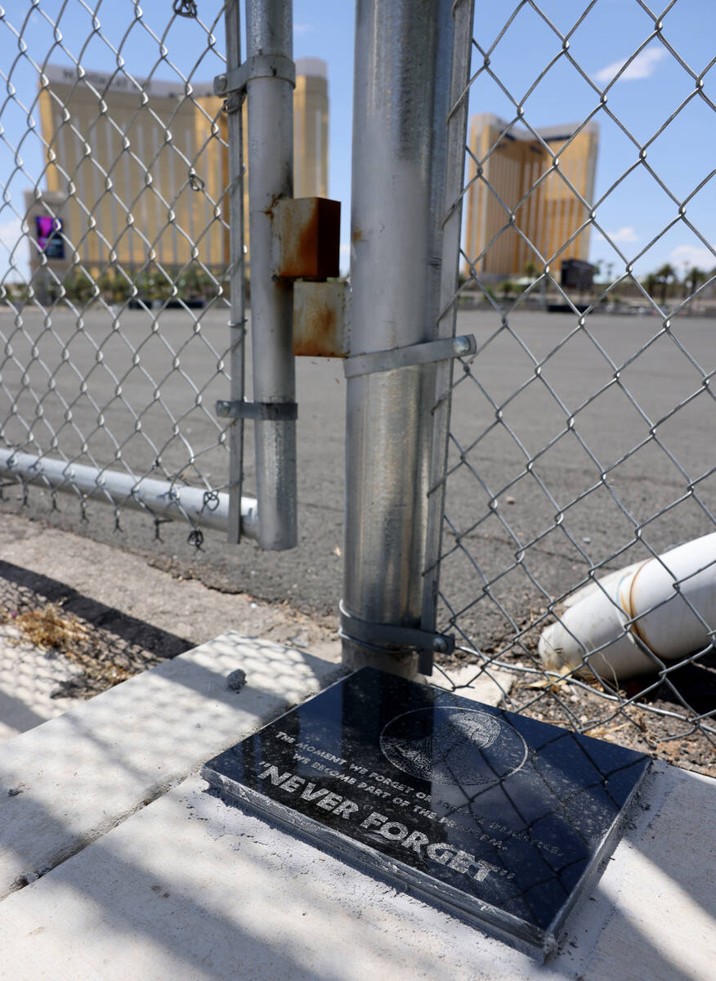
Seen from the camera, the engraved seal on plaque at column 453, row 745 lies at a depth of 32 inches.
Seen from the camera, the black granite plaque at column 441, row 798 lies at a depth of 29 inches.
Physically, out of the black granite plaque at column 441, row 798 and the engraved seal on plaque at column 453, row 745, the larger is the black granite plaque.
